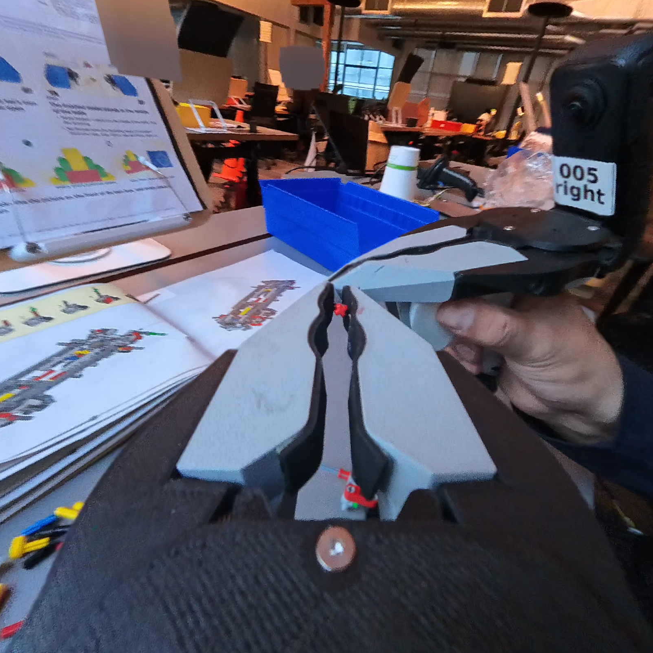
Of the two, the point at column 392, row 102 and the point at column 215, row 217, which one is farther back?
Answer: The point at column 392, row 102
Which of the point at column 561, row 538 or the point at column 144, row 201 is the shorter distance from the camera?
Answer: The point at column 561, row 538
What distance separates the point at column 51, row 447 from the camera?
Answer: ~23.4cm
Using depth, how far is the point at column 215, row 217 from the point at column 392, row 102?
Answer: ~328.8cm
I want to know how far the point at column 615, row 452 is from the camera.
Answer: ~21.6cm
